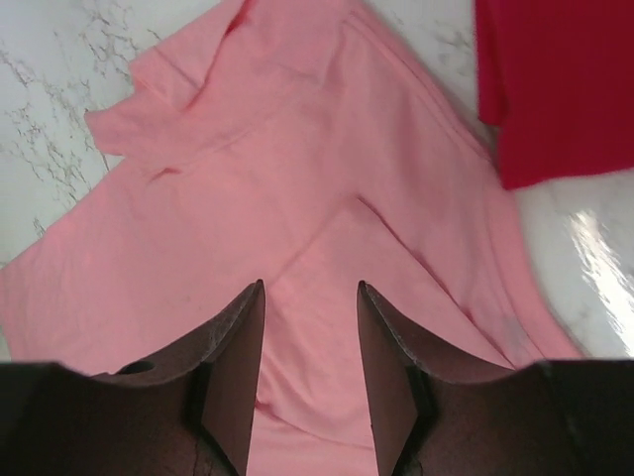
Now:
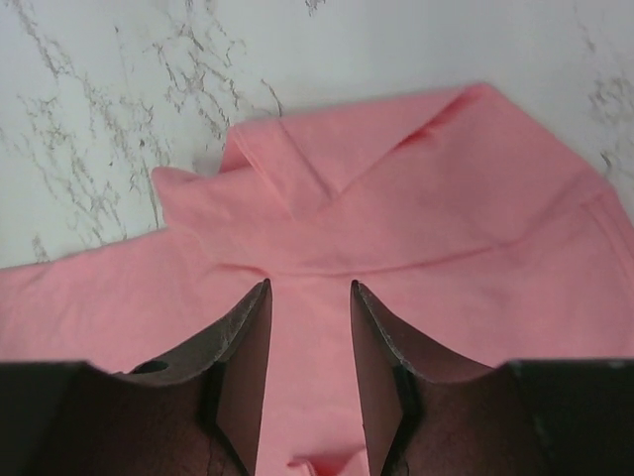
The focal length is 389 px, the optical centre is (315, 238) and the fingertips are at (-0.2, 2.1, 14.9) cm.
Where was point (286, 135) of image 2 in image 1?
[160, 54]
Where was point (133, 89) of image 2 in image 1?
[74, 73]
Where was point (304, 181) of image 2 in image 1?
[180, 84]
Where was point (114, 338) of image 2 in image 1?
[98, 276]
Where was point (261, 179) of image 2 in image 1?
[152, 93]
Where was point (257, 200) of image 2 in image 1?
[153, 110]
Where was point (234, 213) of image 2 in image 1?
[139, 124]
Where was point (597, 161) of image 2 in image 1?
out of view
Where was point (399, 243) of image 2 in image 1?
[252, 108]
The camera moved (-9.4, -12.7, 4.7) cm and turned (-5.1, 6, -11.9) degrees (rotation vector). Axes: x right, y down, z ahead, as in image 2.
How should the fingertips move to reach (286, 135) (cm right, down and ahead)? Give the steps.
Same point in image 1: (160, 54)
Lens distortion: small
Without the rotation = (160, 54) rotated by (5.1, -6, 11.9) degrees = (151, -36)
Disparity in y = -36 - 135 = -171 px
Pixels from centre = -36 - 238 = -274 px
Depth = (focal length · move down - pixels from centre · move ahead) / disparity = (389 · (-12.7) - (-274) · 4.7) / (-171) = (-4940.3 - (-1287.8)) / (-171) = -3652.5 / (-171) = 21.4 cm
Right of the camera = (x - centre x) · depth / focal length = (286 - 315) · 21.4 / 389 = -1.6 cm
Down from the camera = (y - centre y) · depth / focal length = (135 - 238) · 21.4 / 389 = -5.7 cm
Offset = (right, down, depth) - fingertips = (-1.6, -5.7, 21.4) - (-0.2, 2.1, 14.9) = (-1.4, -7.8, 6.5) cm
Is that point where the fingertips would close? no
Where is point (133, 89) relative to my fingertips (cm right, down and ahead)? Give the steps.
Same point in image 1: (74, 73)
Lens distortion: small
Without the rotation = (74, 73) rotated by (5.1, -6, 11.9) degrees = (49, -41)
Disparity in y = -41 - 89 = -130 px
Pixels from centre = -41 - 238 = -279 px
Depth = (focal length · move down - pixels from centre · move ahead) / disparity = (389 · (-12.7) - (-279) · 4.7) / (-130) = (-4940.3 - (-1311.3)) / (-130) = -3629 / (-130) = 27.9 cm
Right of the camera ≈ -13.2 cm
Down from the camera ≈ -10.8 cm
Offset = (right, down, depth) - fingertips = (-13.2, -10.8, 27.9) - (-0.2, 2.1, 14.9) = (-13.0, -12.9, 13.0) cm
Is that point where the fingertips would close? no
